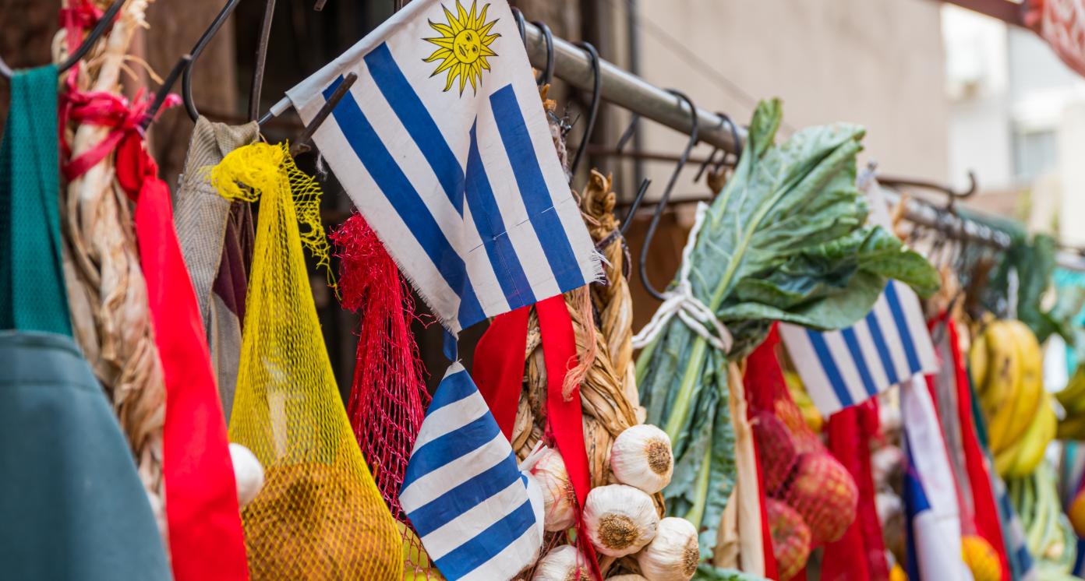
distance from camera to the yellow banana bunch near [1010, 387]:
219.7 centimetres
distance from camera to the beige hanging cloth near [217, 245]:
114.4 centimetres
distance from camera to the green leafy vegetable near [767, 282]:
144.0 centimetres
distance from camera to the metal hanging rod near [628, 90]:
146.1 centimetres
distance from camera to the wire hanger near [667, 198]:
148.9 centimetres
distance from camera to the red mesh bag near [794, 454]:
153.8 centimetres
